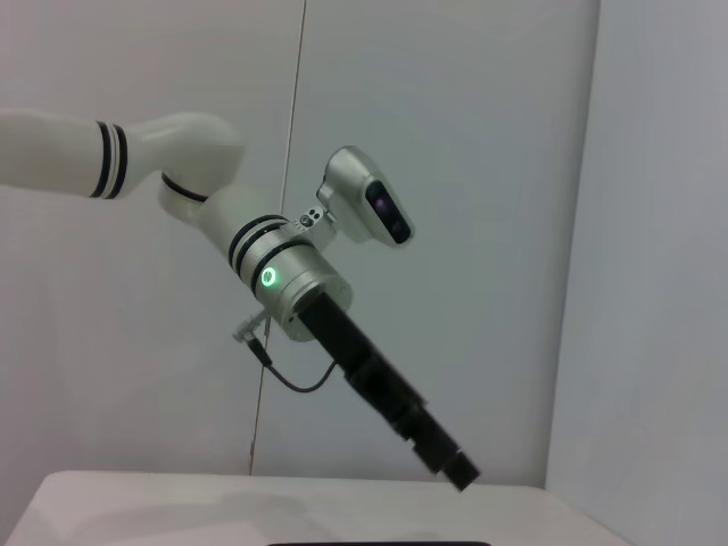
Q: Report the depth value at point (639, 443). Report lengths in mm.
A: I'd estimate 730 millimeters.
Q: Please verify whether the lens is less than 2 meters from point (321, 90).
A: Yes.
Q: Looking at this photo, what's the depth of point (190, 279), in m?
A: Estimated at 0.753 meters.
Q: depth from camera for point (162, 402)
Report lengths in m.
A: The depth is 0.757 meters.
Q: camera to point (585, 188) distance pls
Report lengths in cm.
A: I'd estimate 85.8 centimeters.
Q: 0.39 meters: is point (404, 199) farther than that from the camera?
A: Yes.
